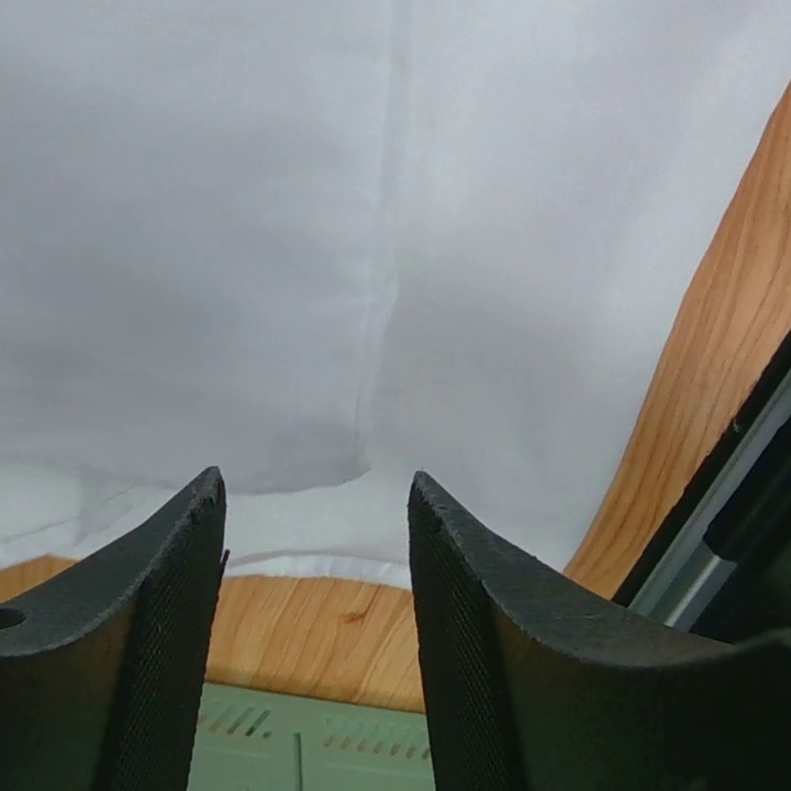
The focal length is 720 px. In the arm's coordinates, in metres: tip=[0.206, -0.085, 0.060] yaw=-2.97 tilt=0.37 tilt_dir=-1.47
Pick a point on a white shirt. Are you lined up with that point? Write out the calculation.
White shirt: at (102, 215)
Where the gripper would land: (312, 367)
Gap right in the image ≈ -0.052 m
Gap up in the image ≈ 0.044 m
Image right, in the arm's axes = (cos(yaw), sin(yaw)) = (cos(-2.97), sin(-2.97)) = (-0.985, -0.171)
Image up, in the arm's axes = (-sin(yaw), cos(yaw)) = (0.171, -0.985)
Move = gap right × image right + gap up × image up = -0.052 × (-0.985, -0.171) + 0.044 × (0.171, -0.985) = (0.059, -0.034) m
Target = tip + move = (0.206, -0.085) + (0.059, -0.034) = (0.265, -0.119) m
Distance to move = √(0.059² + (-0.034)²) = 0.068 m
Lined up (within 0.02 m)? 0.068 ≥ 0.02, so no
